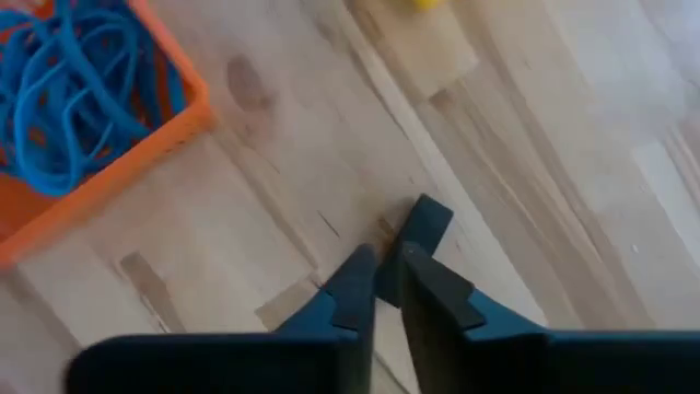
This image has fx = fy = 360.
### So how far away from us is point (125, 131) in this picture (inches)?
6

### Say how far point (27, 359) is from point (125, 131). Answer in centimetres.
14

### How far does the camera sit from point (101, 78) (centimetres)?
15

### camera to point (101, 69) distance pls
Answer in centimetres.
15

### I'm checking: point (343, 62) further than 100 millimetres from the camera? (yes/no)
yes

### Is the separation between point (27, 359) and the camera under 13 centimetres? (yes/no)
no

